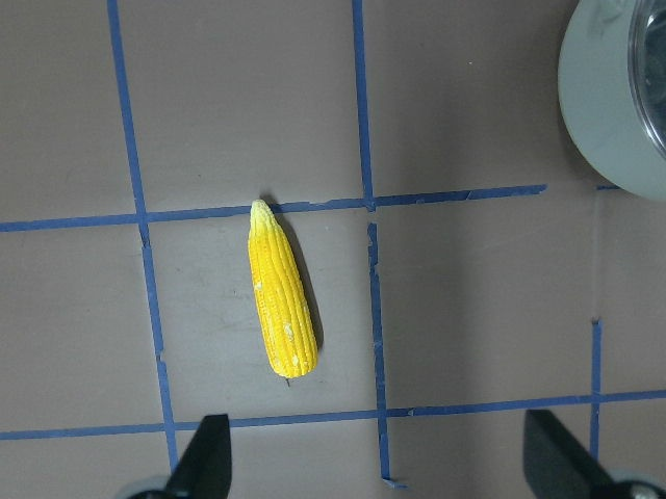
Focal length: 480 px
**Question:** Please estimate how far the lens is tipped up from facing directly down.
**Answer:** approximately 10 deg

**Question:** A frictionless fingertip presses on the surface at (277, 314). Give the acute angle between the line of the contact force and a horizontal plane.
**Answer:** approximately 89 deg

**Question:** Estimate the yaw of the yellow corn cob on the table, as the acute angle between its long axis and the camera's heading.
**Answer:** approximately 14 deg

